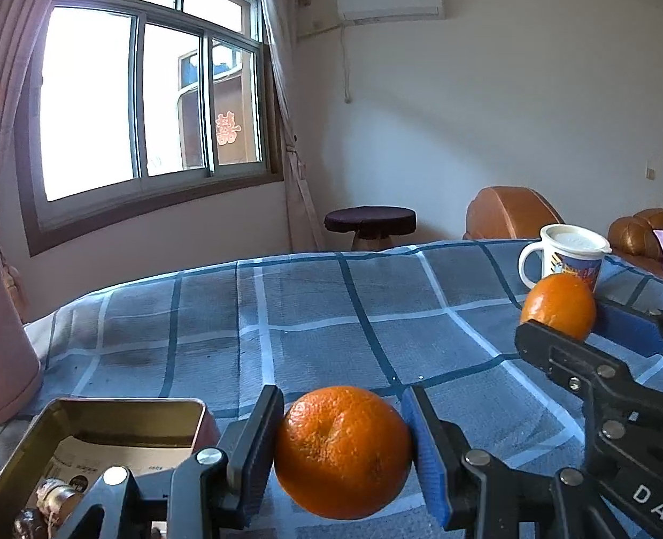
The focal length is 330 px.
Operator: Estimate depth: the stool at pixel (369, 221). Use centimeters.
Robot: The depth is 206.4 cm.
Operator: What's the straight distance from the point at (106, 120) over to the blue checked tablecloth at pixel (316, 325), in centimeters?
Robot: Estimated: 139.1 cm.
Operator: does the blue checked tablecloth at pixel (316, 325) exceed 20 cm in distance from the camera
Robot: Yes.
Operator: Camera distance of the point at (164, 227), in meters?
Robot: Around 1.352 m.
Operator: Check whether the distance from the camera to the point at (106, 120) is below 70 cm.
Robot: No.
